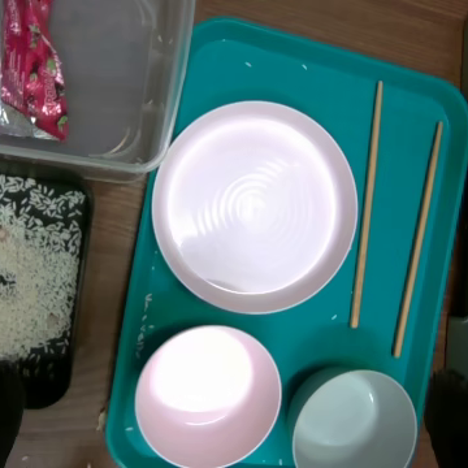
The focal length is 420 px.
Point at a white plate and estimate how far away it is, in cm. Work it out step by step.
Position in the image: (255, 194)
Edges: (254, 102), (254, 312)
Apparent span = 312 - 102 = 210 px
Real span: about 18.5 cm
Depth = focal length * real span / apparent span = 420 * 18.5 / 210 = 37.0 cm
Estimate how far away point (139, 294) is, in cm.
36.8
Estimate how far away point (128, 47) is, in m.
0.362
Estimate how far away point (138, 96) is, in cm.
36.5
